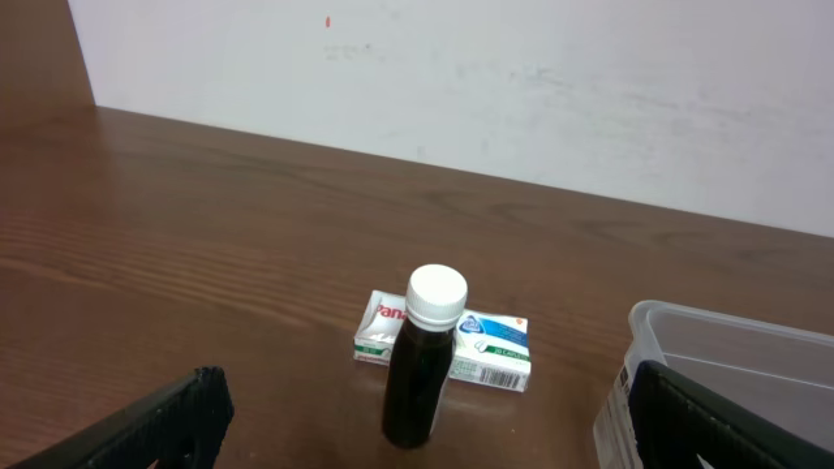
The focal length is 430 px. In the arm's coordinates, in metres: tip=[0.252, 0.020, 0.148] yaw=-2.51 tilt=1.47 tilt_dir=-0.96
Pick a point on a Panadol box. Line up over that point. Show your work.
Panadol box: pixel (490, 362)
Going straight down, the gripper lands: below the picture
Gap right in the picture ≈ 0.070 m
Gap up in the picture ≈ 0.130 m
Picture right, in the arm's axes = (cos(yaw), sin(yaw)) = (cos(-2.51), sin(-2.51)) = (-0.807, -0.590)
Picture up, in the arm's axes = (-sin(yaw), cos(yaw)) = (0.590, -0.807)
Move = gap right * picture right + gap up * picture up = 0.070 * (-0.807, -0.590) + 0.130 * (0.590, -0.807) = (0.020, -0.146) m
Goal = tip + move = (0.252, 0.020) + (0.020, -0.146) = (0.272, -0.126) m
Length of the move = sqrt(0.020^2 + (-0.146)^2) = 0.147 m
Lined up already (within 0.02 m)? 0.147 >= 0.02, so no
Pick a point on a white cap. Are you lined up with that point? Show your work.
White cap: pixel (435, 295)
Going straight down, the gripper lands: below the picture
Gap right in the picture ≈ 0.018 m
Gap up in the picture ≈ 0.096 m
Picture right, in the arm's axes = (cos(yaw), sin(yaw)) = (cos(-2.51), sin(-2.51)) = (-0.807, -0.590)
Picture up, in the arm's axes = (-sin(yaw), cos(yaw)) = (0.590, -0.807)
Move = gap right * picture right + gap up * picture up = 0.018 * (-0.807, -0.590) + 0.096 * (0.590, -0.807) = (0.042, -0.088) m
Goal = tip + move = (0.252, 0.020) + (0.042, -0.088) = (0.294, -0.068) m
Length of the move = sqrt(0.042^2 + (-0.088)^2) = 0.098 m
Lined up (within 0.02 m)? 0.098 >= 0.02, so no
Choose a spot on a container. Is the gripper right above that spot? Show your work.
Container: pixel (762, 362)
Going straight down, the gripper lands: below the picture
Gap right in the picture ≈ 0.216 m
Gap up in the picture ≈ 0.104 m
Picture right, in the arm's axes = (cos(yaw), sin(yaw)) = (cos(-2.51), sin(-2.51)) = (-0.807, -0.590)
Picture up, in the arm's axes = (-sin(yaw), cos(yaw)) = (0.590, -0.807)
Move = gap right * picture right + gap up * picture up = 0.216 * (-0.807, -0.590) + 0.104 * (0.590, -0.807) = (-0.113, -0.211) m
Goal = tip + move = (0.252, 0.020) + (-0.113, -0.211) = (0.139, -0.191) m
Length of the move = sqrt((-0.113)^2 + (-0.211)^2) = 0.239 m
Lined up (within 0.02 m)? 0.239 >= 0.02, so no
